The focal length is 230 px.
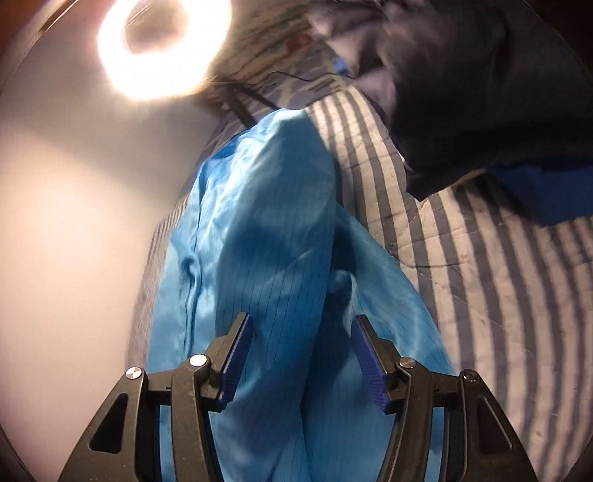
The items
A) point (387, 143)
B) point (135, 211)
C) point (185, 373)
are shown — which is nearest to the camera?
point (185, 373)

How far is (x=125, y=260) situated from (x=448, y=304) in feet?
2.130

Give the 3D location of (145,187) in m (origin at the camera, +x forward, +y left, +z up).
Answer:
(0.560, 0.461, 0.202)

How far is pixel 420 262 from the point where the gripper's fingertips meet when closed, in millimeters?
89

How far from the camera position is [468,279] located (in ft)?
0.366

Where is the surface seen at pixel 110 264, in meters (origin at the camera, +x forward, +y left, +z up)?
(0.431, 0.470, -0.028)

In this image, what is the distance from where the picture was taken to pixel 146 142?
57.6cm

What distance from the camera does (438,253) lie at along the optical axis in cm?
12.9

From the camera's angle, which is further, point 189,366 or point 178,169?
point 178,169

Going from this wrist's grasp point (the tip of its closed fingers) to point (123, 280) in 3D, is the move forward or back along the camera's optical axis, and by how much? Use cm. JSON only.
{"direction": "forward", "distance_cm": 32.5}

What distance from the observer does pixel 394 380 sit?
2.49 inches

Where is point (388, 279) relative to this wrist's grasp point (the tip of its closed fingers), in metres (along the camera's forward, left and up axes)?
(0.009, -0.059, 0.020)

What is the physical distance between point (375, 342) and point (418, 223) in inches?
4.01

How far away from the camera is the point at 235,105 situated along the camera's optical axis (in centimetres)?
37.3

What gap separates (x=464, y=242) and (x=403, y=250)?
0.045 m

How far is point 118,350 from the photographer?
383mm

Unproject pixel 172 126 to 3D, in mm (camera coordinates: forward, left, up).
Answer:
(677, 473, 489)

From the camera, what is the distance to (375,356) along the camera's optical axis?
2.99 inches

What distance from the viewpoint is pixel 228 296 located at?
0.117m

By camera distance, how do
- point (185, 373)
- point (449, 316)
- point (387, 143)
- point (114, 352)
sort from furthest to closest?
point (114, 352) > point (387, 143) > point (449, 316) > point (185, 373)

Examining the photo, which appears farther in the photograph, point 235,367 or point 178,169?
point 178,169

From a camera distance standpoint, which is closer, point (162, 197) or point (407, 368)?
point (407, 368)

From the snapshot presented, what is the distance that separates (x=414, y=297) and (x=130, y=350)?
0.599 meters

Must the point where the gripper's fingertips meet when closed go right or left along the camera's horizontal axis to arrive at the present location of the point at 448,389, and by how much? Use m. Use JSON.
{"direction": "right", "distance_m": 0.052}

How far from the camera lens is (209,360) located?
7.4 cm

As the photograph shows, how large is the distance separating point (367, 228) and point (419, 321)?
0.083 meters
